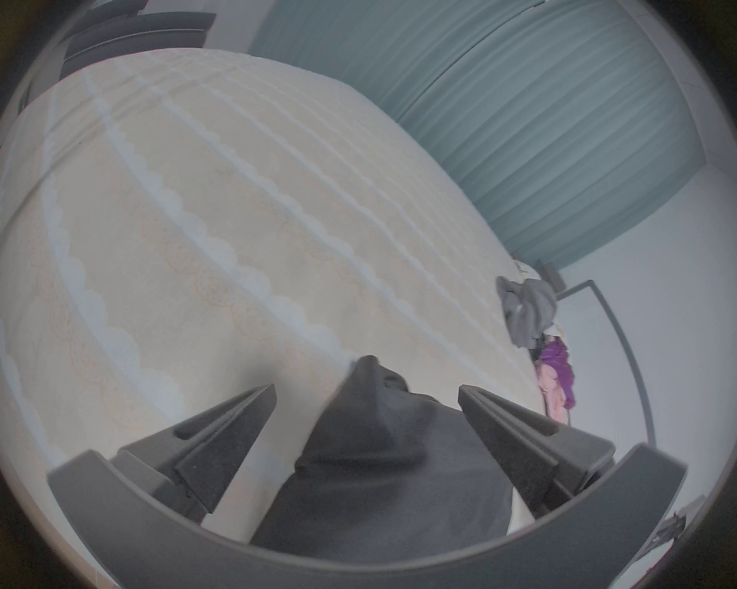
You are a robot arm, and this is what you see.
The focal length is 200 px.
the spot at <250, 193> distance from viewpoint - 5 inches
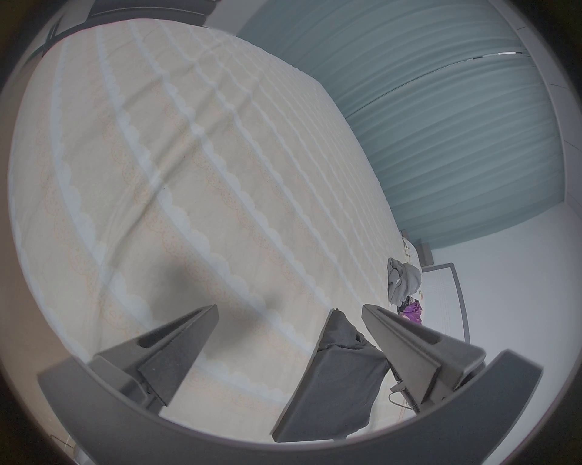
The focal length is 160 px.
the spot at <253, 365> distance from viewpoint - 5 inches
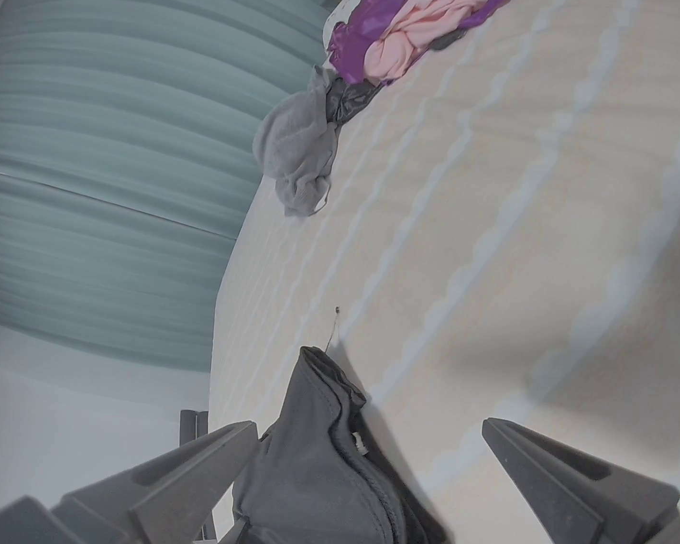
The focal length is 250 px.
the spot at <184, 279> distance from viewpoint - 68 inches
